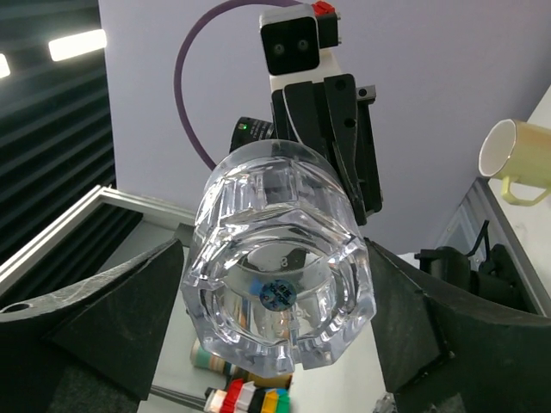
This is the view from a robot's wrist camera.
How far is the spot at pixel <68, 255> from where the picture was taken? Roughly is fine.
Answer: 290 cm
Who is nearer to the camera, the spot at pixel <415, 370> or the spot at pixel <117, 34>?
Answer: the spot at pixel <415, 370>
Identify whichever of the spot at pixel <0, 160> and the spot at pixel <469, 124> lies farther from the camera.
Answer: the spot at pixel <0, 160>
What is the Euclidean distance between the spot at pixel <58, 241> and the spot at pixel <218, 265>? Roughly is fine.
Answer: 83 cm
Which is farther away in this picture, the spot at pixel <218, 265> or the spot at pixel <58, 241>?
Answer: the spot at pixel <58, 241>
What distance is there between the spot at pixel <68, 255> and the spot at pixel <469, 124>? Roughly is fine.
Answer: 321 cm
